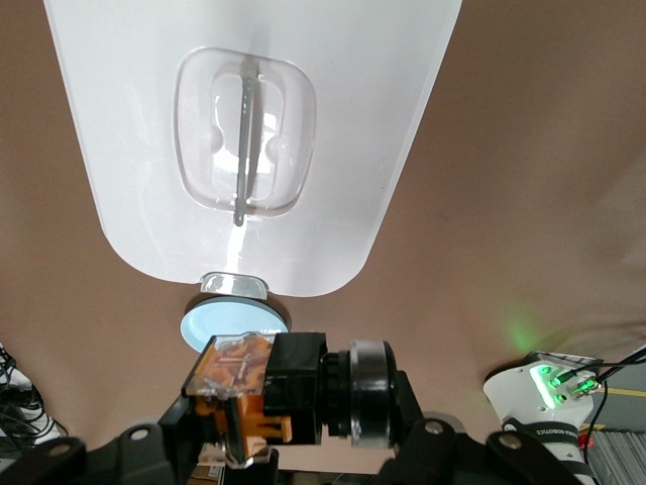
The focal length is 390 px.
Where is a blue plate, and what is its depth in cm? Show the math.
Position in the image: (223, 315)
Opposite edges: (180, 331), (273, 309)
Span in pixels = √((273 - 180)² + (331 - 309)²) = 96 px
True span ≈ 16.9 cm
Depth = focal length × true span / span in pixels = 390 × 16.9 / 96 = 68.7 cm
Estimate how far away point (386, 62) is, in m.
0.244
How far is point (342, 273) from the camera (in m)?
0.375
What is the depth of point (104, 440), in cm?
104.0
